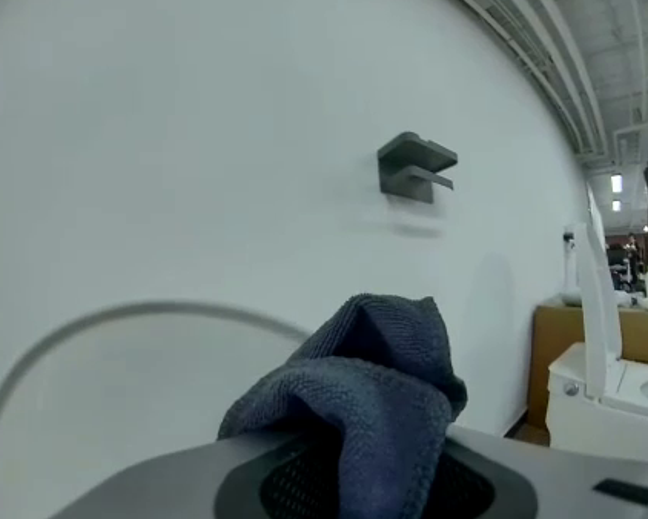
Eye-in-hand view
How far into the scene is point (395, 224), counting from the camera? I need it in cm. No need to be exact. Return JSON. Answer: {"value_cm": 49}
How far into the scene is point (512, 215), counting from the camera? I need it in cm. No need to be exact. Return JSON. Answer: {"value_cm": 76}
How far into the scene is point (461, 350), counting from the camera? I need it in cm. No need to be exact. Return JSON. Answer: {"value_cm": 54}
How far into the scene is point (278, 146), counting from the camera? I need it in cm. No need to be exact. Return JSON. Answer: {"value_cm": 41}
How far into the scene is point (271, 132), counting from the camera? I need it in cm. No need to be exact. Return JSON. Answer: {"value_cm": 41}
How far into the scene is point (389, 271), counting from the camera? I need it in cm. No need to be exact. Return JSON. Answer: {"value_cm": 47}
